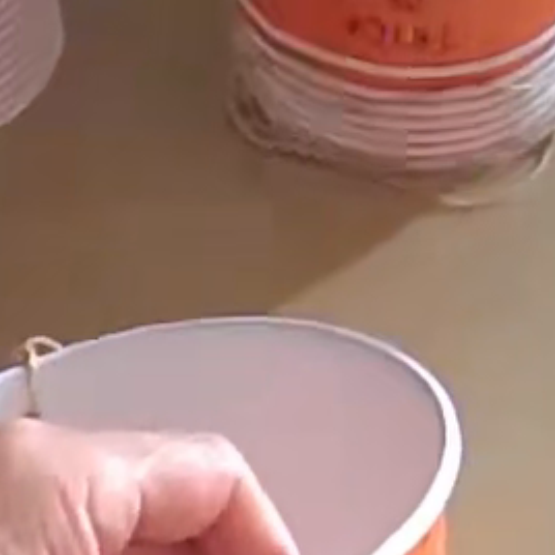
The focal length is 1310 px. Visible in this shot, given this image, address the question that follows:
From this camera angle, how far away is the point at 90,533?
0.780ft

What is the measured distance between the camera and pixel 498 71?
586 mm

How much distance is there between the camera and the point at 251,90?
60.9cm

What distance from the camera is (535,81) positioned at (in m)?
0.60

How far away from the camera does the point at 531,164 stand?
2.013 ft

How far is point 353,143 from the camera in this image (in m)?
0.60

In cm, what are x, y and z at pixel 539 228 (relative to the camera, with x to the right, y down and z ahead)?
(12.1, -2.3, 60.9)

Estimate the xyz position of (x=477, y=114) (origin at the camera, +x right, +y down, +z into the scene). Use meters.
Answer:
(0.091, -0.074, 0.593)

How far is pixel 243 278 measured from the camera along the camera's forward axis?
675 millimetres

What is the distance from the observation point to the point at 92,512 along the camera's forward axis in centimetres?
23.8

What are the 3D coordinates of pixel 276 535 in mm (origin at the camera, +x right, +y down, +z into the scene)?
(0, 53, 275)

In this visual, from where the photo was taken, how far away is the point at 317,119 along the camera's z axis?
23.58 inches
